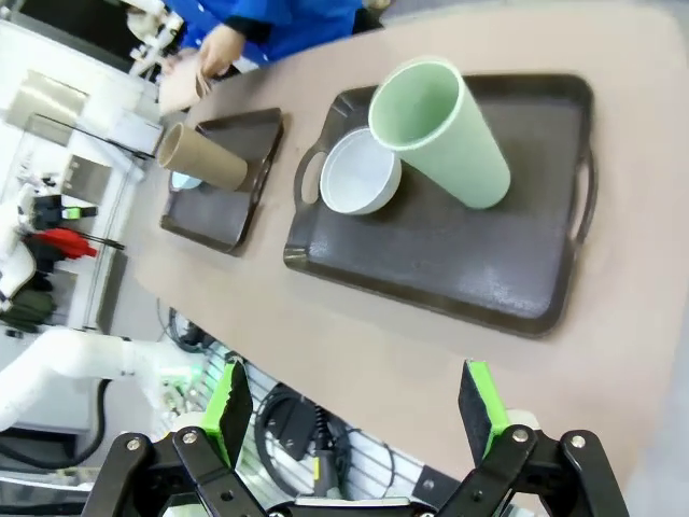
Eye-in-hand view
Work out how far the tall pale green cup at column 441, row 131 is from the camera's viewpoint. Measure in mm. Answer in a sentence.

The camera is separated from the tall pale green cup at column 441, row 131 by 270 mm.

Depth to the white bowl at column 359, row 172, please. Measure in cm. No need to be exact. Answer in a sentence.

From where the picture was taken, the white bowl at column 359, row 172 is about 52 cm away.

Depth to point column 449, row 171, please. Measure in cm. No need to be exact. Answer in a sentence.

The estimated depth of point column 449, row 171 from the camera is 32 cm.

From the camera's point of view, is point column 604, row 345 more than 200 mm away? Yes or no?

Yes.

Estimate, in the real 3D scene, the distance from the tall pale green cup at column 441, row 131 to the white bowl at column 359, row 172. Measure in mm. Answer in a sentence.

The segment joining the tall pale green cup at column 441, row 131 and the white bowl at column 359, row 172 has a length of 255 mm.

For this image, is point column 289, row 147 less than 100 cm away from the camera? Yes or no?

Yes.

